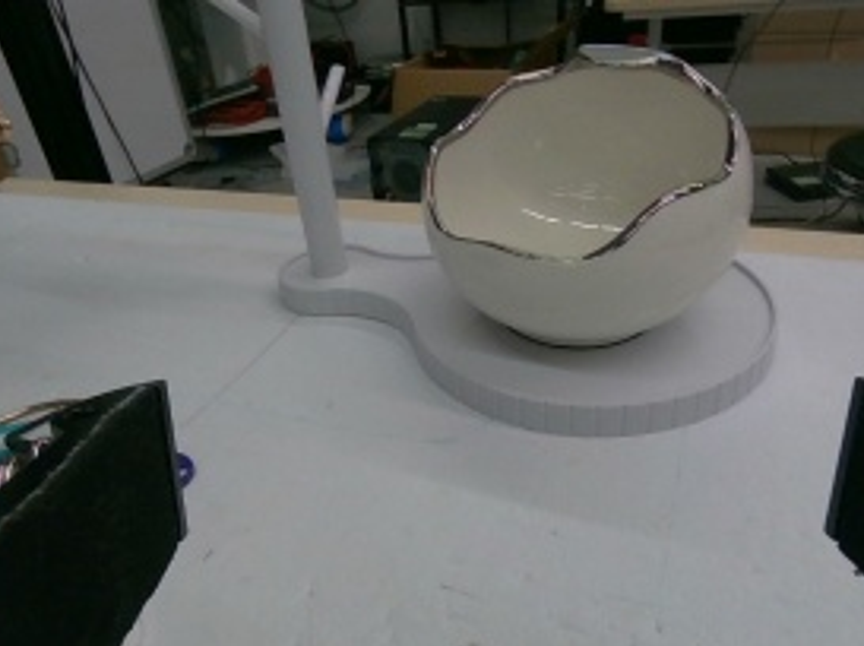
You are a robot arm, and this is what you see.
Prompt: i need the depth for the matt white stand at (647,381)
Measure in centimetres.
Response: 27.6 cm.

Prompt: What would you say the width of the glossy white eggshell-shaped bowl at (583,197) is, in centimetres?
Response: 12.4 cm.

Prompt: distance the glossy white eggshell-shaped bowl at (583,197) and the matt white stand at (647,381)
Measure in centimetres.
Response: 10.6 cm.

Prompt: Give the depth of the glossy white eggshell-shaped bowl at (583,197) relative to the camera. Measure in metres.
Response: 0.332 m.

